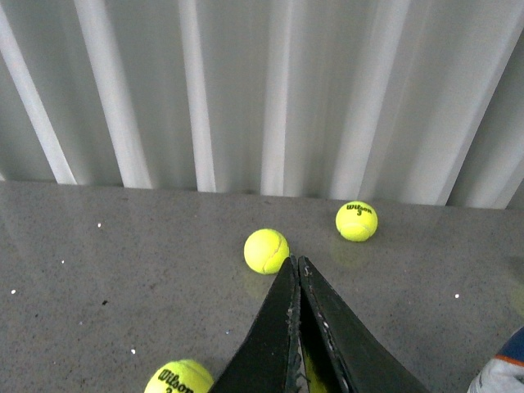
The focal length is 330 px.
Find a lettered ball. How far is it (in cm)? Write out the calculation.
Location: (357, 220)
Opposite edges: (336, 221), (377, 221)
Size in the image = 377 − 336 = 41 px
Actual size ≈ 6.8 cm
Depth = focal length × actual size ÷ size in the image = 330 × 6.8 ÷ 41 = 54.7 cm
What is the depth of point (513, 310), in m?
0.462
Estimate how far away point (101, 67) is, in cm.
52.8
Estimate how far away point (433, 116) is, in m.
0.577
